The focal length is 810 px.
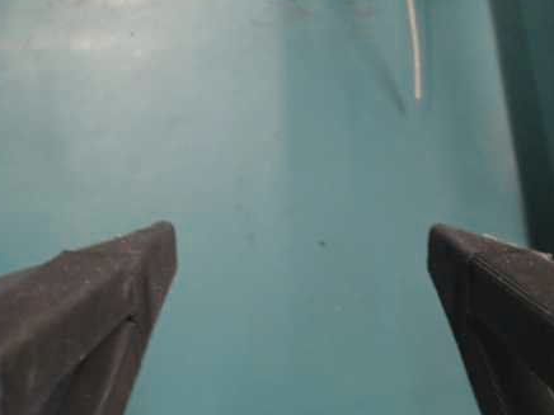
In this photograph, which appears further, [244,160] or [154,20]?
[154,20]

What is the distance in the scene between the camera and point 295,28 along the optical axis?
0.349m

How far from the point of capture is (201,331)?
0.276m

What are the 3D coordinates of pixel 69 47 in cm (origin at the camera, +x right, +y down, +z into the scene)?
(-8.9, -6.9, 34.7)

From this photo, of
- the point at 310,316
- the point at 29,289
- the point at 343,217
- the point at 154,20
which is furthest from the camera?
the point at 154,20

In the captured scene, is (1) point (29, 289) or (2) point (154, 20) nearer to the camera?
(1) point (29, 289)

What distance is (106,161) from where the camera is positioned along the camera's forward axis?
31.5 centimetres

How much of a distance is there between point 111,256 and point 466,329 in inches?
2.50

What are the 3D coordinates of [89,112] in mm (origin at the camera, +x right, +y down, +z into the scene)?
(-76, -39, 328)

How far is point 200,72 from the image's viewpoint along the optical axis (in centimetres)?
33.7

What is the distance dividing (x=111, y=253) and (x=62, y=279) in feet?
0.057

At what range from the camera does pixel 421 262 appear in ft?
0.944

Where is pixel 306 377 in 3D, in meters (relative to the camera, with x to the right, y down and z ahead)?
(0.010, 0.056, 0.267)

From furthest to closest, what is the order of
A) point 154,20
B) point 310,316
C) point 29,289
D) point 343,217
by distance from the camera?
point 154,20
point 343,217
point 310,316
point 29,289

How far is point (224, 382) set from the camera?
26.7 centimetres

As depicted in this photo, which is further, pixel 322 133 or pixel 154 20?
pixel 154 20

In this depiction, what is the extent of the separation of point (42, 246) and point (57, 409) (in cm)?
18.7

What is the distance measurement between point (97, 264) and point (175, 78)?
21.1 cm

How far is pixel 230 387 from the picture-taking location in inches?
10.47

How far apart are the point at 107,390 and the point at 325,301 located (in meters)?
0.163

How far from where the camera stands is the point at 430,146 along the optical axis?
0.314m

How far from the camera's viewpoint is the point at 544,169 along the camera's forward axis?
1.003ft

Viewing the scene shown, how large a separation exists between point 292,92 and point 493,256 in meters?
0.208
